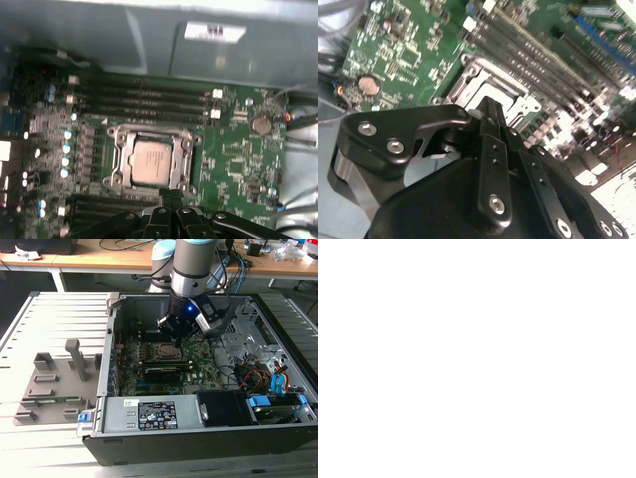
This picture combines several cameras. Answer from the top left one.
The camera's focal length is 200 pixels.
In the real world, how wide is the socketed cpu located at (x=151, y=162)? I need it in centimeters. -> roughly 4.5 centimeters
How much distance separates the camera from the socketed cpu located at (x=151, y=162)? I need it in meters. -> roughly 0.211 meters
